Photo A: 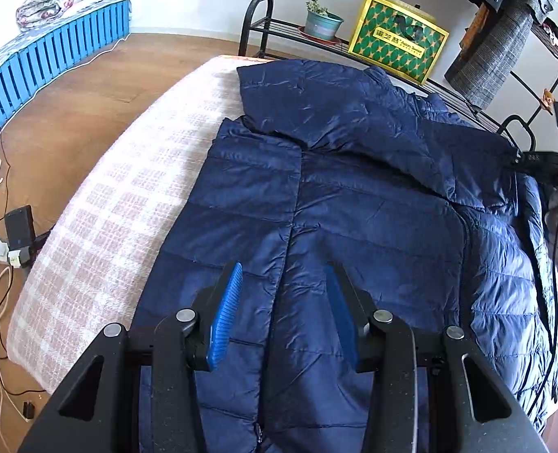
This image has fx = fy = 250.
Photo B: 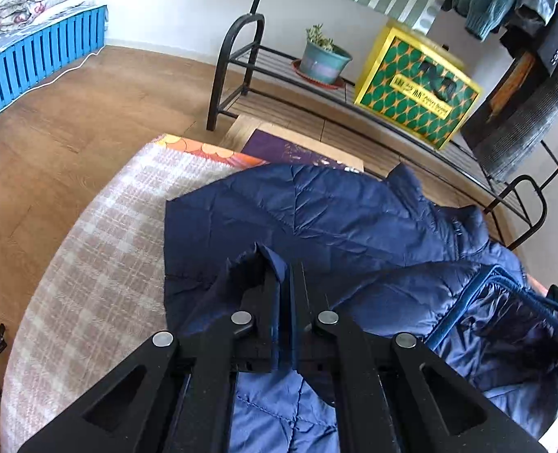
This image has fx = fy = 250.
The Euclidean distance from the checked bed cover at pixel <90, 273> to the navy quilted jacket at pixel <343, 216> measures 10.6 inches.
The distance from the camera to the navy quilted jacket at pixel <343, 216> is 10.7 inches.
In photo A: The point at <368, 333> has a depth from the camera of 2.8 inches.
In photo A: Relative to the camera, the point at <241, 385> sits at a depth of 6.0 inches.
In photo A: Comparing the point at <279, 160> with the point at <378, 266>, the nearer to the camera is the point at <378, 266>.
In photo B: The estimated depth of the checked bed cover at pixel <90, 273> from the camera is 7.4 inches.
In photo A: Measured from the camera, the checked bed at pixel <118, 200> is 9.4 inches away.
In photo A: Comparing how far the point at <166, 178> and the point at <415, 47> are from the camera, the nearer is the point at <166, 178>.
